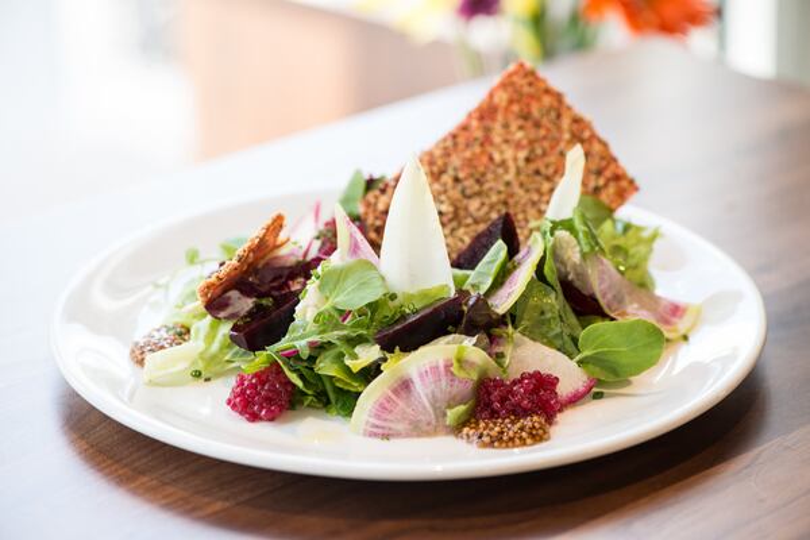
From the viewpoint of this photo, the white ceramic plate is 62.0 centimeters away.
The straight-line distance between the dark beet slice at (423, 324) and the watermelon radish slice at (420, 392) is 2.6 centimeters.
The dark beet slice at (423, 324) is at a depth of 63.4 centimeters.
The z-distance from the camera to the watermelon radish slice at (420, 392) is 62.1 centimeters.
The distance separating the white ceramic plate at (328, 438) and pixel (208, 220) is roughly 21.1 centimeters.
The camera's distance to pixel (533, 351) comes out to 64.7 centimeters.
